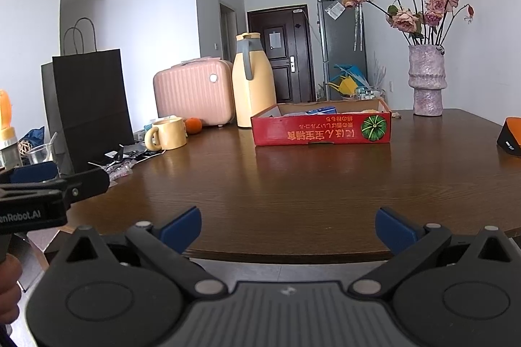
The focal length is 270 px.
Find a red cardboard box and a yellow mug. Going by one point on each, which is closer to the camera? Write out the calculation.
Red cardboard box: at (349, 126), depth: about 59.4 cm
Yellow mug: at (167, 134), depth: about 69.8 cm
Compare the depths: 59.4 < 69.8
Answer: red cardboard box
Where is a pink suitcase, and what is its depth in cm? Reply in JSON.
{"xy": [197, 87], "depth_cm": 89.6}
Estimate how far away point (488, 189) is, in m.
0.32
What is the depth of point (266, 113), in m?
0.74
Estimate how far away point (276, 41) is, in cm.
495.3
